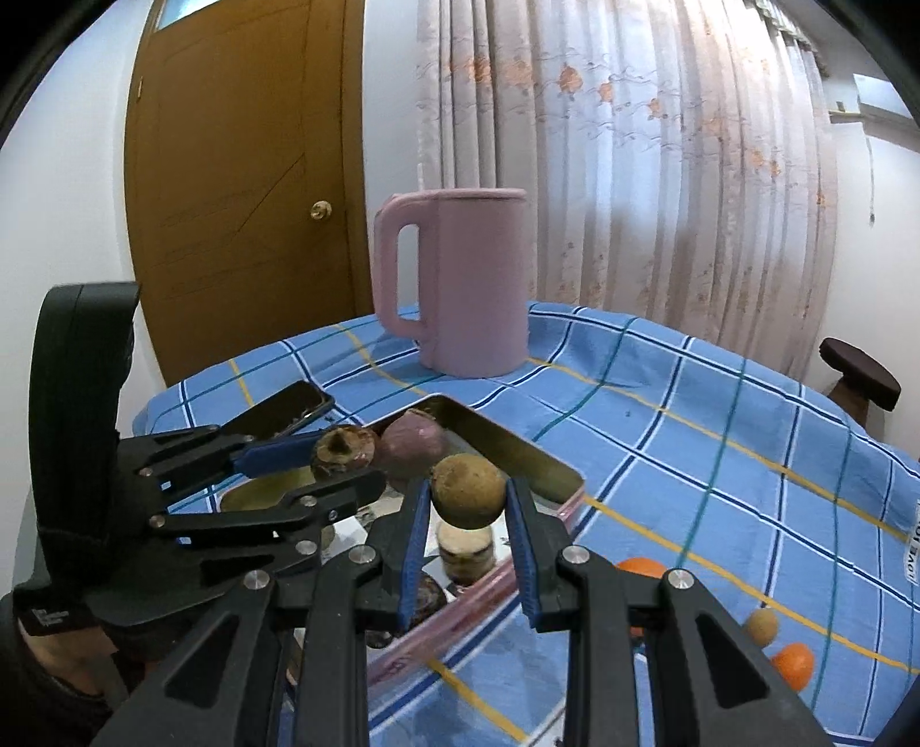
A robot reported the pink jug as the less distant object compared with the small round olive-brown fruit at pixel (467, 486). Was that report accurate?
A) no B) yes
=> A)
Adding atmospheric haze in post, where far objects fade toward gray, which of the pink jug or the small round olive-brown fruit at pixel (467, 486) would fade more toward gray?
A) the small round olive-brown fruit B) the pink jug
=> B)
Would someone be mistaken to describe the small round olive-brown fruit at pixel (467, 486) as smaller than the pink jug?
A) yes B) no
=> B)
Horizontally speaking, is the black phone between the small round olive-brown fruit at pixel (467, 486) and the right edge of the image?
A) no B) yes
=> A)
Would a computed width ratio of the pink jug over the small round olive-brown fruit at pixel (467, 486) below one be a mistake?
A) no B) yes
=> B)
To wedge a folded napkin into the gap between the pink jug and the black phone, which side of the black phone should it go against, from the camera's view: left or right?
A) right B) left
=> A)
